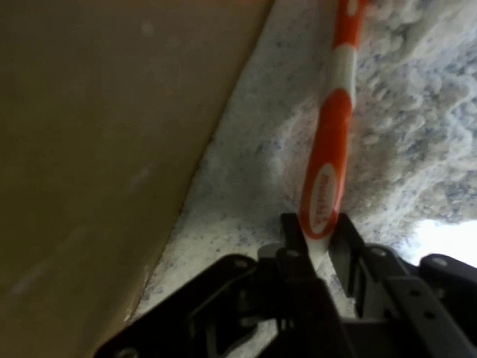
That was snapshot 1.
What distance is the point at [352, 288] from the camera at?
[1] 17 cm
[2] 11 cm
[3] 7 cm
[2] 11 cm

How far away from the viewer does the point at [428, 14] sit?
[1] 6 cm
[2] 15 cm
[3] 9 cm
[2] 15 cm

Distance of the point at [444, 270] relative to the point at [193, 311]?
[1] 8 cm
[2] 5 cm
[1] 8 cm

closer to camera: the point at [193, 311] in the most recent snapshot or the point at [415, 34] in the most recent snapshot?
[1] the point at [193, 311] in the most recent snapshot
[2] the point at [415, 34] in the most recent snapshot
[1] the point at [193, 311] in the most recent snapshot

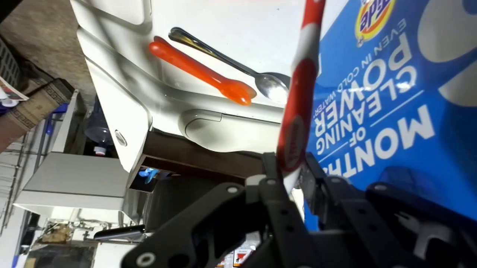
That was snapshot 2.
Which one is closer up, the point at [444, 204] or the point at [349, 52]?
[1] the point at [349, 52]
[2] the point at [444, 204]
[2] the point at [444, 204]

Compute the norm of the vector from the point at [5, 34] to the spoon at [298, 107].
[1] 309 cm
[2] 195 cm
[2] 195 cm

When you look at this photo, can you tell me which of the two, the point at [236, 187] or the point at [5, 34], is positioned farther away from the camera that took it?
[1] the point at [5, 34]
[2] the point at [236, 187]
[1] the point at [5, 34]

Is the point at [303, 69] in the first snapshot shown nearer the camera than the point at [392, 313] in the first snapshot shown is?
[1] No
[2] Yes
[1] No

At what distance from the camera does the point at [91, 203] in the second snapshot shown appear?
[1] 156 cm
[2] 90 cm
[1] 156 cm

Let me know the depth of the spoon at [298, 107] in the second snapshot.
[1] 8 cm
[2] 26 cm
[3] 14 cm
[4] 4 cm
[3] 14 cm

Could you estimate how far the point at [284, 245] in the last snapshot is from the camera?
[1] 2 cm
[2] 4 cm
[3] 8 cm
[3] 8 cm

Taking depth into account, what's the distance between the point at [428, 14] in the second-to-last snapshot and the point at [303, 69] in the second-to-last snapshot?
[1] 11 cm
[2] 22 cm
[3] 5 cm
[3] 5 cm

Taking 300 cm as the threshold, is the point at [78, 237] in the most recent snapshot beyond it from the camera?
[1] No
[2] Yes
[1] No

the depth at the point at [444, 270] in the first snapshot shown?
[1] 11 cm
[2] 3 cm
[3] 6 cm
[1] 11 cm

